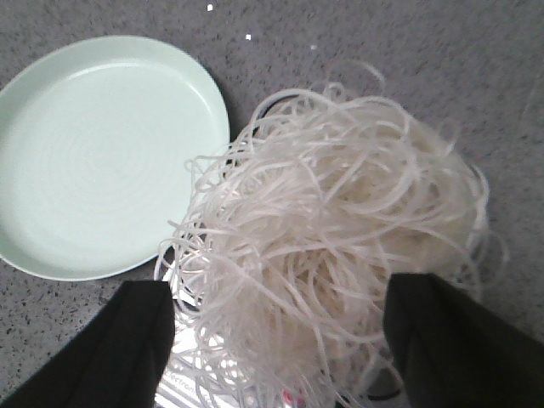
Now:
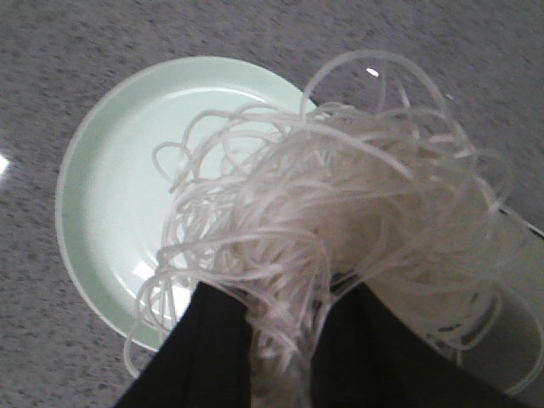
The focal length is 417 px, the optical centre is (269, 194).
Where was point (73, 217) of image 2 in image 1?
out of view
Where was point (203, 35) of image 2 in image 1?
[102, 26]
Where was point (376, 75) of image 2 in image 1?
[250, 38]
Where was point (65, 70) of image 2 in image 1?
out of view
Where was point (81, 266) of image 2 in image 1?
out of view
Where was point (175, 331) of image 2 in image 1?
on the gripper
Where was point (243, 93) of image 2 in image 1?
[138, 64]
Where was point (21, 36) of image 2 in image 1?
out of view
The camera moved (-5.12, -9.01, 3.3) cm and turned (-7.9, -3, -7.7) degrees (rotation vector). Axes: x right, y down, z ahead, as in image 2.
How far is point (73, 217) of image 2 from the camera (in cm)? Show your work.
Same point in image 1: out of view, so can't triangulate
Depth ~ 26.9 cm
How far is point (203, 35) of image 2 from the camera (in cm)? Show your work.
Same point in image 1: (102, 26)
Lens distortion: small
With the camera's turn undone = (102, 26) rotated by (7.9, 3, 7.7) degrees = (145, -62)
Parallax in y = -62 - 35 = -97 px
Pixels from centre = -62 - 194 = -256 px
Depth = (focal length * move down - pixels from centre * move ahead) / parallax = (417 * (-9.01) - (-256) * 3.3) / (-97) = (-3757.17 - (-844.8)) / (-97) = -2912.37 / (-97) = 30.0 cm
